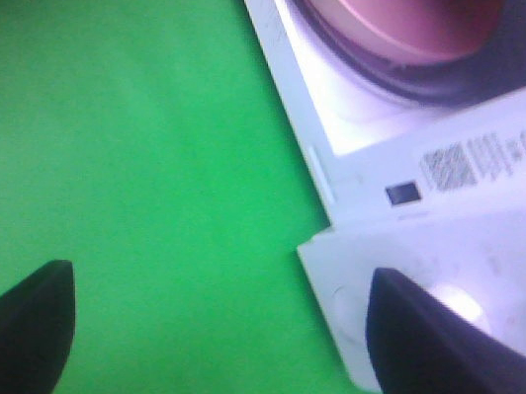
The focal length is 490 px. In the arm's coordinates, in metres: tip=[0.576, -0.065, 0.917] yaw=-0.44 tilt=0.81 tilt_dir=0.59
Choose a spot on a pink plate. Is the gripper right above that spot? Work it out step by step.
Pink plate: pixel (424, 11)
Spot straight below the gripper: (72, 313)
Gap right in the image: about 0.188 m
Gap up in the image: about 0.191 m
Image right, in the arm's axes = (cos(yaw), sin(yaw)) = (cos(-0.44), sin(-0.44)) = (0.905, -0.426)
Image up, in the arm's axes = (-sin(yaw), cos(yaw)) = (0.426, 0.905)
Move = gap right * image right + gap up * image up = 0.188 * (0.905, -0.426) + 0.191 * (0.426, 0.905) = (0.252, 0.093) m
Target = tip + move = (0.576, -0.065) + (0.252, 0.093) = (0.828, 0.028) m
Distance to move = sqrt(0.252^2 + 0.093^2) = 0.269 m
Lined up (within 0.02 m)? 0.269 >= 0.02, so no
